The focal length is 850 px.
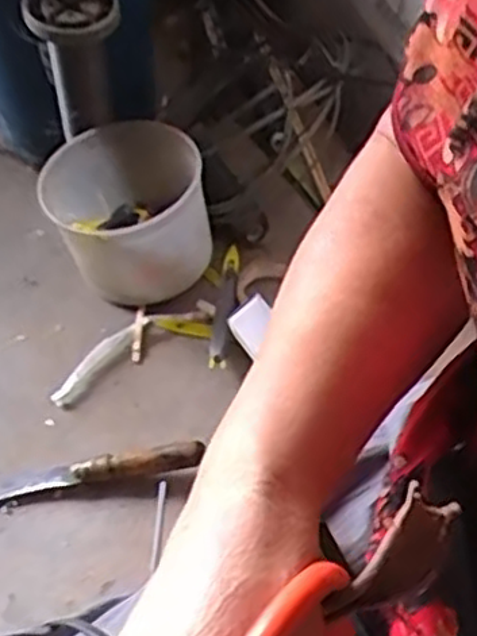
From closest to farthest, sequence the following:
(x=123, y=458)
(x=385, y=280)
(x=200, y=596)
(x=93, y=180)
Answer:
(x=200, y=596) < (x=385, y=280) < (x=123, y=458) < (x=93, y=180)

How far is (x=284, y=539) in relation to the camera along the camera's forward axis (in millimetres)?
235

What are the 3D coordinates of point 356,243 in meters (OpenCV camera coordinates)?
(0.045, -0.028, 0.332)

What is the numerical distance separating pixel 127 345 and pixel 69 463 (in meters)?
0.146

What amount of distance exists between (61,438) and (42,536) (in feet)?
0.346

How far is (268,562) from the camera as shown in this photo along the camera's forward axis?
0.748 feet

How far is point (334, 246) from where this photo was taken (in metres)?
0.336

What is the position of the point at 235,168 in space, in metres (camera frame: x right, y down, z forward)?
(-0.001, -0.157, 0.946)

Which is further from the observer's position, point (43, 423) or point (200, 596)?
point (43, 423)

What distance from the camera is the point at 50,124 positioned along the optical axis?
101.7 centimetres

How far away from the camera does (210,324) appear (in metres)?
0.897

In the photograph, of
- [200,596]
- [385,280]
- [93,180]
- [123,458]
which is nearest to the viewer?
[200,596]

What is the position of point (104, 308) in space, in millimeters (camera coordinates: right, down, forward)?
(-141, -7, 923)

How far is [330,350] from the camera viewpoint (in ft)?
0.956

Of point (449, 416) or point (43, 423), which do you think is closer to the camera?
point (449, 416)

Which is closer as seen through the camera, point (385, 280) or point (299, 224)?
point (385, 280)

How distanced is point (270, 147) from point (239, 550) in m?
0.845

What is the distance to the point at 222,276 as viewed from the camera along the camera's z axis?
916mm

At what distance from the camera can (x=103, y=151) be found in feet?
2.968

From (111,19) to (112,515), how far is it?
46.2cm

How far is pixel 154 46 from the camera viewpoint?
1.138 metres

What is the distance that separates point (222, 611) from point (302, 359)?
0.096 meters

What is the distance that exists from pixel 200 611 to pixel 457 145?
154mm
